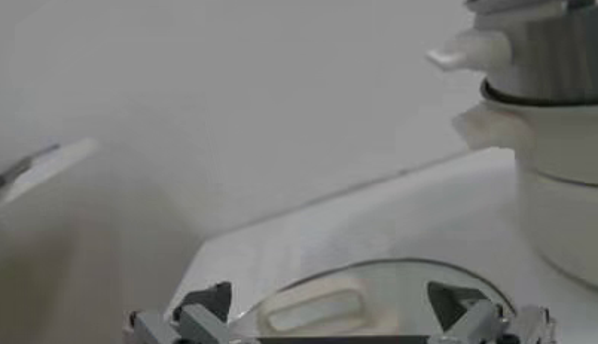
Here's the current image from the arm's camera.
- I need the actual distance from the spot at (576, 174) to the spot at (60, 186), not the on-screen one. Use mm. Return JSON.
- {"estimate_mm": 694}
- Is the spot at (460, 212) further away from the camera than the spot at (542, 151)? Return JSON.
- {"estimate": true}
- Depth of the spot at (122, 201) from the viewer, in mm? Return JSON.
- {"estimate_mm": 748}
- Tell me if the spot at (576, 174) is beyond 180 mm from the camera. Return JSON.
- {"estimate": true}
